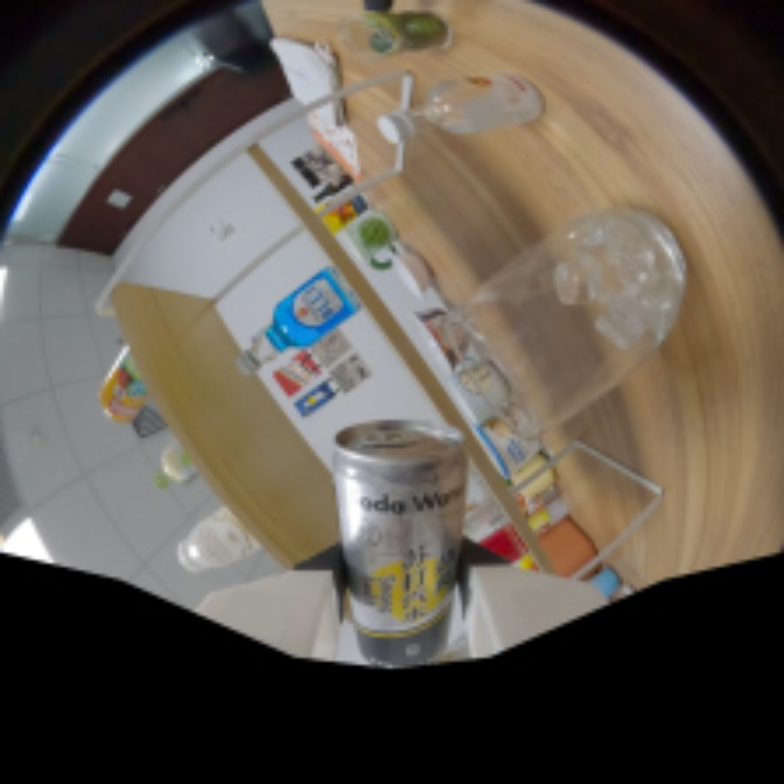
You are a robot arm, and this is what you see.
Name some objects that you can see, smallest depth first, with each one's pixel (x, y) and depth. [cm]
clear glass with ice: [579, 309]; 8.6 cm
white bottle: [218, 540]; 21.6 cm

